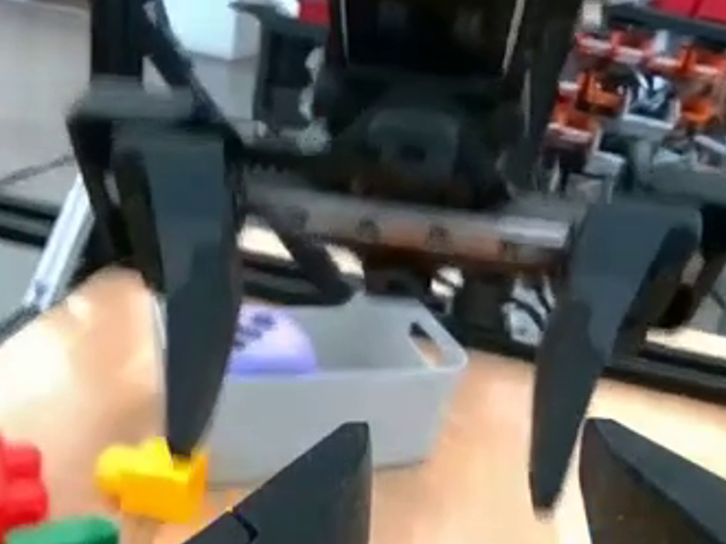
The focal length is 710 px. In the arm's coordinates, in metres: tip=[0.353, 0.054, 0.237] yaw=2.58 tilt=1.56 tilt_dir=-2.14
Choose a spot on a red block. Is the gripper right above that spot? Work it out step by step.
Red block: at (3, 501)
Going straight down, the gripper lands: below the image
Gap right in the image ~ -0.180 m
Gap up in the image ~ 0.200 m
Image right, in the arm's axes = (cos(yaw), sin(yaw)) = (cos(2.58), sin(2.58)) = (-0.846, 0.533)
Image up, in the arm's axes = (-sin(yaw), cos(yaw)) = (-0.533, -0.846)
Move = gap right * image right + gap up * image up = -0.180 * (-0.846, 0.533) + 0.200 * (-0.533, -0.846) = (0.046, -0.265) m
Target = tip + move = (0.353, 0.054) + (0.046, -0.265) = (0.399, -0.211) m
Length of the move = sqrt(0.046**2 + (-0.265)**2) = 0.269 m
Lined up (within 0.02 m)? 0.269 >= 0.02, so no
